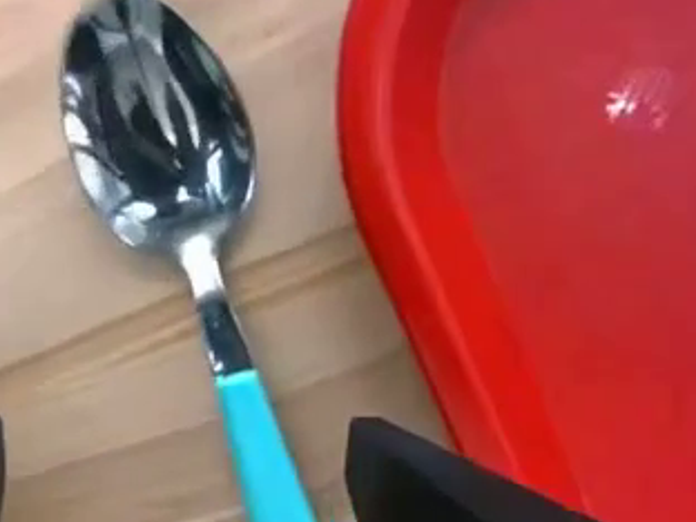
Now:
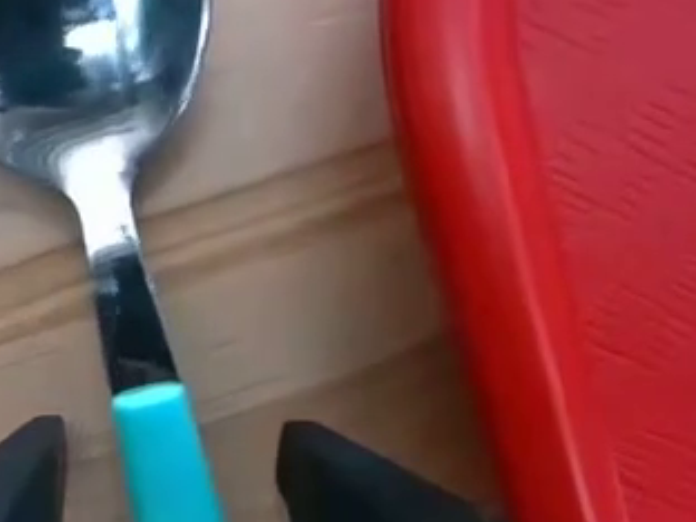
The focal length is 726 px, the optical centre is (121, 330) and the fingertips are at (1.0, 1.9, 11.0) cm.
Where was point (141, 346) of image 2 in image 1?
[227, 350]
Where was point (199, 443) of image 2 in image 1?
[270, 408]
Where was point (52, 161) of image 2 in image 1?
[172, 245]
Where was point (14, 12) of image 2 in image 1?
[144, 168]
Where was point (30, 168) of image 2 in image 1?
[159, 250]
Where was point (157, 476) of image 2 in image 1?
[246, 430]
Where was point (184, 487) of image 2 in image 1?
[264, 437]
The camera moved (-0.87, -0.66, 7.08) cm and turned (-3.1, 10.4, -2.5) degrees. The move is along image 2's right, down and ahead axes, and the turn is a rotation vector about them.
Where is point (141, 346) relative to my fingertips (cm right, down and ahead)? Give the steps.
Match in image 1: (227, 350)
Lens distortion: small
With the camera's turn undone = (227, 350) rotated by (3.1, -10.4, 2.5) degrees = (94, 312)
Shift in x = 94 - 141 = -47 px
Pixels from centre = 94 - 121 = -27 px
Depth = (focal length * move right - pixels from centre * move ahead) / shift = (726 * (-0.87) - (-27) * 7.08) / (-47) = (-631.62 - (-191.16)) / (-47) = -440.46 / (-47) = 9.4 cm
Right of the camera = (x - centre x) * depth / focal length = (141 - 121) * 9.4 / 726 = 0.3 cm
Down from the camera = (y - centre y) * depth / focal length = (346 - 330) * 9.4 / 726 = 0.2 cm
Offset = (right, down, depth) - fingertips = (0.3, 0.2, 9.4) - (1.0, 1.9, 11.0) = (-0.7, -1.7, -1.6) cm
Would the fingertips close on that exact spot? no
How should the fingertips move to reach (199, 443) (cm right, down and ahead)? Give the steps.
Match in image 1: (270, 408)
Lens distortion: small
With the camera's turn undone = (270, 408) rotated by (3.1, -10.4, 2.5) degrees = (133, 371)
Shift in y = 371 - 443 = -72 px
Pixels from centre = 371 - 330 = 41 px
Depth = (focal length * move down - pixels from centre * move ahead) / shift = (726 * (-0.66) - 41 * 7.08) / (-72) = (-479.16 - 290.28) / (-72) = -769.44 / (-72) = 10.7 cm
Right of the camera = (x - centre x) * depth / focal length = (199 - 121) * 10.7 / 726 = 1.1 cm
Down from the camera = (y - centre y) * depth / focal length = (443 - 330) * 10.7 / 726 = 1.7 cm
Offset = (right, down, depth) - fingertips = (1.1, 1.7, 10.7) - (1.0, 1.9, 11.0) = (0.1, -0.2, -0.3) cm
Would the fingertips close on that exact spot? yes
